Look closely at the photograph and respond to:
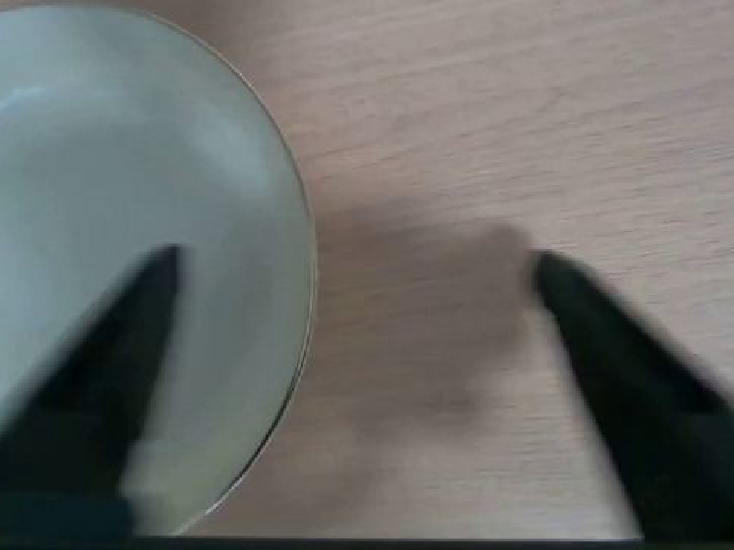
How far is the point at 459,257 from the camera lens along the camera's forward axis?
0.413ft

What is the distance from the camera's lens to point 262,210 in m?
0.129

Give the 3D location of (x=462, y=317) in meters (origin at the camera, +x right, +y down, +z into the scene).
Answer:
(0.023, 0.010, 0.126)

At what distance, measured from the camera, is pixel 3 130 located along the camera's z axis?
13.6 cm

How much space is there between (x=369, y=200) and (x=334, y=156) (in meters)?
0.015

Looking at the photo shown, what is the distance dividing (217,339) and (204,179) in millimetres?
43

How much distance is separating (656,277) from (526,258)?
29mm

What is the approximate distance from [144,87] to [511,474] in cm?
13.7

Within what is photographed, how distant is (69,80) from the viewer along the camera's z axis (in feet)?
0.430

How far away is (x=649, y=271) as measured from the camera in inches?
4.77

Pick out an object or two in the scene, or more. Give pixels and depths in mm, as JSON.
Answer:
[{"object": "small bowl", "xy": [69, 214], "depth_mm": 136}]

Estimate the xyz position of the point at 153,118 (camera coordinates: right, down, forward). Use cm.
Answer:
(-5.9, -4.3, 13.3)

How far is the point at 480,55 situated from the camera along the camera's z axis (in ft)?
0.429

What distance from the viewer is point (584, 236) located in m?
0.123

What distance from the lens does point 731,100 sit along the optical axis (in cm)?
12.7
